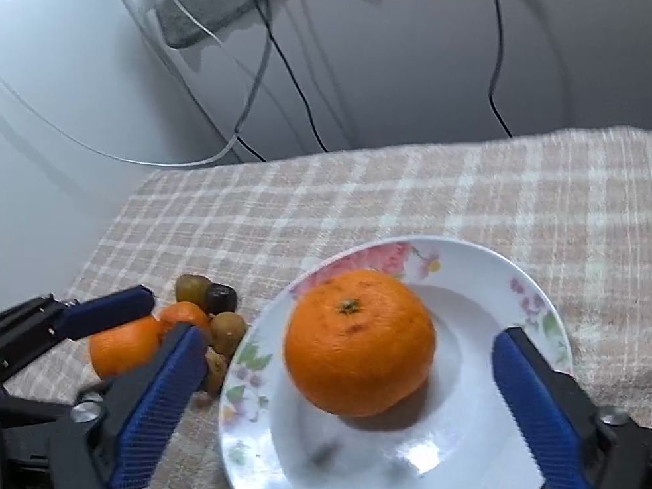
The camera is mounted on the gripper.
Prompt: Would you say the orange seen at column 358, row 344 is wider than 10 cm?
Response: no

